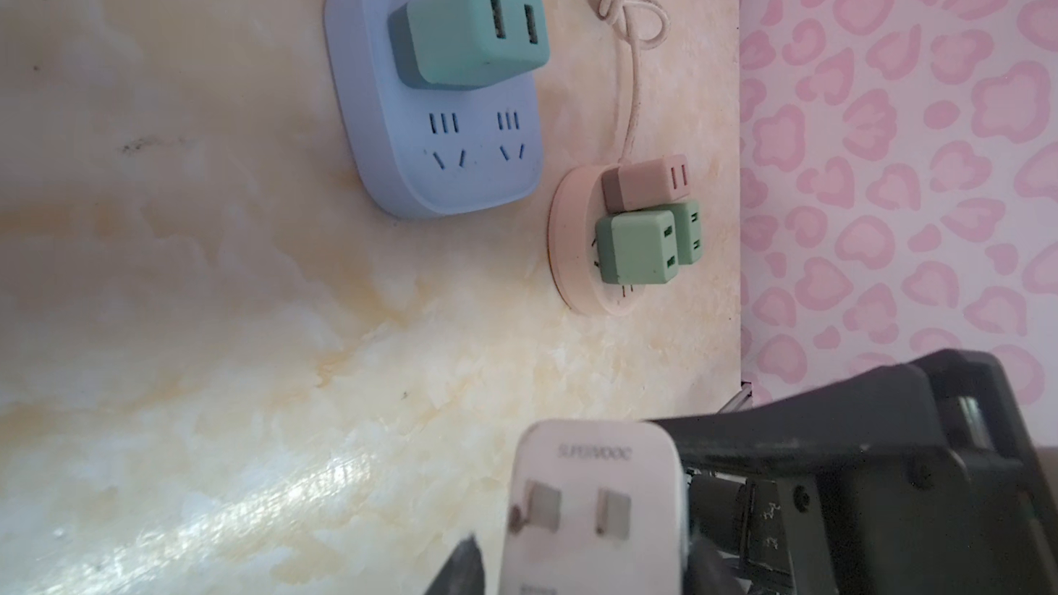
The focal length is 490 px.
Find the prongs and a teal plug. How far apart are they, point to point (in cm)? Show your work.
Prongs: at (614, 512), depth ≈ 8.2 cm
Teal plug: at (470, 34), depth ≈ 16.3 cm
Gap in the image plane ≈ 12.4 cm
Depth gap = 16.3 − 8.2 = 8.1 cm
Total distance = √(gap in the image plane² + depth gap²) = √(12.4² + 8.1²) = 14.8 cm
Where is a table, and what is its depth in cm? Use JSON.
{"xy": [130, 383], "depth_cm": 14.6}
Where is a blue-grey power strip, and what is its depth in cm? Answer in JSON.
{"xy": [476, 171], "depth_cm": 22.2}
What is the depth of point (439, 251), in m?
0.242
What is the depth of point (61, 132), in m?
0.133
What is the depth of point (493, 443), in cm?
27.7
